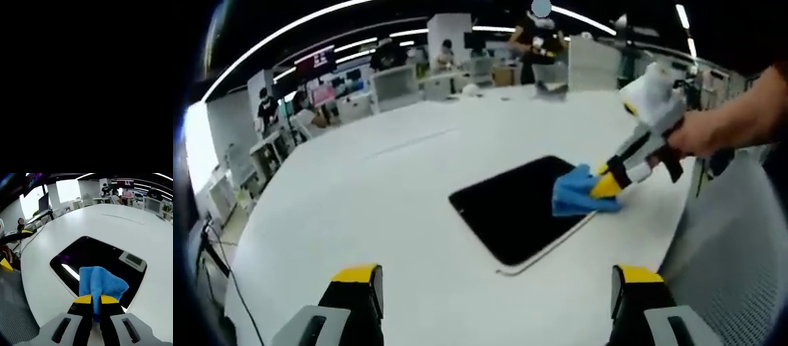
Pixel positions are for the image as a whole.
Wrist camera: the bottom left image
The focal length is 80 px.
distance from camera to the blue cleaning cloth at <102, 281>? Use a full sentence. -> Looking through the camera, the blue cleaning cloth at <102, 281> is about 118 mm away.
Checking: how far is the blue cleaning cloth at <102, 281> from the point at <103, 232>? Use a full sentence. -> The point at <103, 232> lies at a distance from the blue cleaning cloth at <102, 281> of about 216 mm.
Checking: how far is the point at <88, 266> from the point at <98, 280>? Use a full sentence. -> Between the point at <88, 266> and the point at <98, 280>, the distance is 61 mm.
Depth check: which is nearer the camera, the point at <98, 280> or the point at <88, 266>? Use a full sentence. -> The point at <98, 280> and the point at <88, 266> differ in depth, and the closer of them is the point at <98, 280>.
Depth estimate for the point at <103, 232>, please. Use a full sentence. -> In this image, the depth of the point at <103, 232> is roughly 277 mm.
